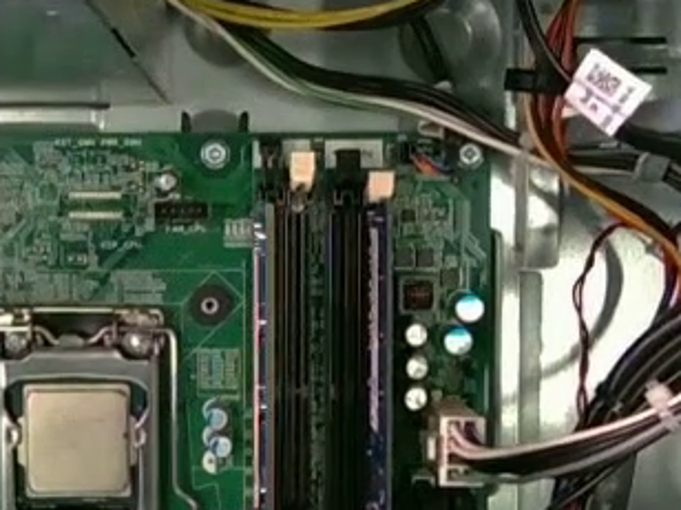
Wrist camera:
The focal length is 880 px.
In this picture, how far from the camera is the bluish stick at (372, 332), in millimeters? 241 millimeters.
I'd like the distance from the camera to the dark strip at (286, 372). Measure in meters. 0.247 meters.
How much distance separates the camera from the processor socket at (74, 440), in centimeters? 24.1 centimeters.
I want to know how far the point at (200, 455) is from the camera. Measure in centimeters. 25.2 centimeters.
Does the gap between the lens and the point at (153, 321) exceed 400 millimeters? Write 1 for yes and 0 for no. 0
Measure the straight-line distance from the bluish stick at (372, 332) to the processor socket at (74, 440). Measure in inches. 3.5 inches.
